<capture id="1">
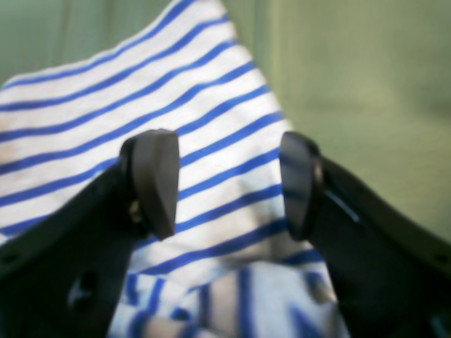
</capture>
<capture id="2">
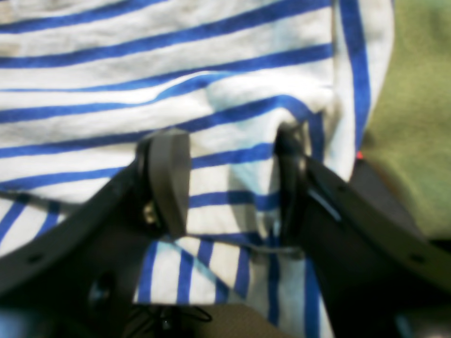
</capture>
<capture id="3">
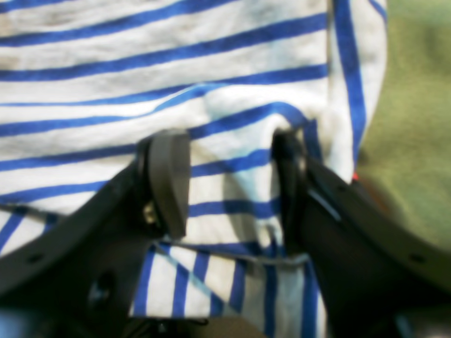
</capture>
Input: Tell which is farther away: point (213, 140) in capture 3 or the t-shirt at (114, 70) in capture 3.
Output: The t-shirt at (114, 70) in capture 3.
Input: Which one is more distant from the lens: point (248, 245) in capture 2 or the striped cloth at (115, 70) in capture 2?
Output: The striped cloth at (115, 70) in capture 2.
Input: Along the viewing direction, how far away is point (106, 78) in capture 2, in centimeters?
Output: 14.0 centimeters.
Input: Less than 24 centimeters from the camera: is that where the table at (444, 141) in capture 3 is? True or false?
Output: True.
